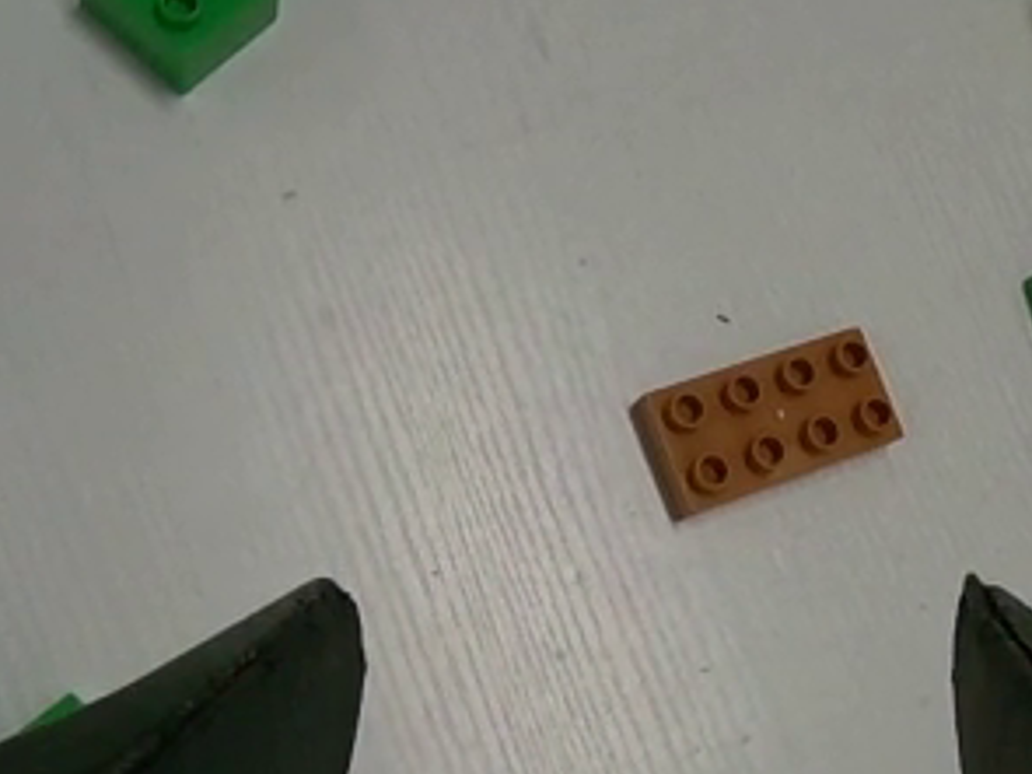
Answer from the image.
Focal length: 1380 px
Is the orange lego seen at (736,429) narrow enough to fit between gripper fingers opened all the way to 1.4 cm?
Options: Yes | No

No

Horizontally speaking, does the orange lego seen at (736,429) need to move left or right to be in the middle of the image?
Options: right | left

left

